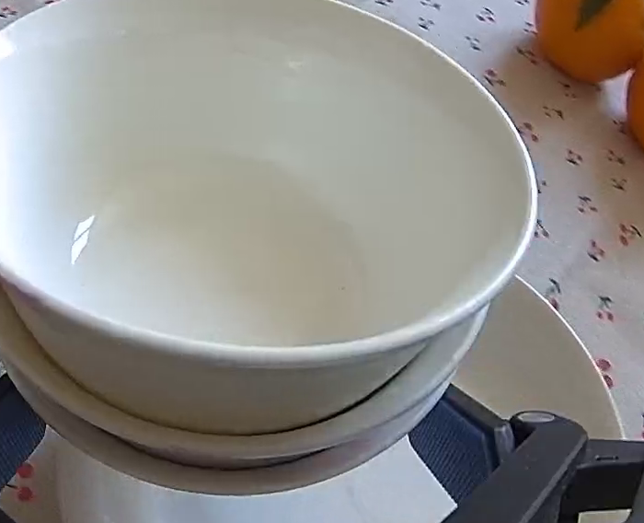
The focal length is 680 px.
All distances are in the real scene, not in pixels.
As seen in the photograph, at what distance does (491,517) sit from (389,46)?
0.100 meters

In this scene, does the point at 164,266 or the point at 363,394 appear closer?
the point at 363,394

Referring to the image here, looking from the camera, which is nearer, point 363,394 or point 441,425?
point 363,394

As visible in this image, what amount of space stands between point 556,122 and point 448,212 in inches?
11.25

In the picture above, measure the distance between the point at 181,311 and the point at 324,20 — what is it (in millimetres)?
70

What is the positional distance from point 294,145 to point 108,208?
0.140ft

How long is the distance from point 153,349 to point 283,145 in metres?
0.082

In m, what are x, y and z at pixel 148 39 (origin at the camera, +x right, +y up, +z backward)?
(-0.037, 0.048, -0.138)

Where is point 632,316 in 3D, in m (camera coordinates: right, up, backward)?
(0.152, -0.028, -0.309)

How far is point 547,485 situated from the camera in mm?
79

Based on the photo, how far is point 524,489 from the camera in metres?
0.078

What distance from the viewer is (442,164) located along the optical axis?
0.130 metres

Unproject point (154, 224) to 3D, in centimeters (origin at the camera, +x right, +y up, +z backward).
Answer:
(-3.5, 0.8, -13.8)

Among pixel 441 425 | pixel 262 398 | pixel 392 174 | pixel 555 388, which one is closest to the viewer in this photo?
pixel 262 398

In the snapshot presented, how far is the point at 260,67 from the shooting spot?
148 millimetres

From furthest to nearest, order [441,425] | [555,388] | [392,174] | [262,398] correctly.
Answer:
[555,388] > [392,174] > [441,425] > [262,398]

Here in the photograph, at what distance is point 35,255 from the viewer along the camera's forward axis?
11.8 cm

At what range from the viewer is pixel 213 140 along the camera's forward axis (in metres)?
0.148

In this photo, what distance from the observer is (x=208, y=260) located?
0.444ft

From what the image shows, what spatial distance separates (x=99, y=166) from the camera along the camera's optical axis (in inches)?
5.36

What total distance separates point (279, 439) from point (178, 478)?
0.017 m

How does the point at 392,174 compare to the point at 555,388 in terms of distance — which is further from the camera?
the point at 555,388

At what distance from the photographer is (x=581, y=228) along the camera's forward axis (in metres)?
0.333
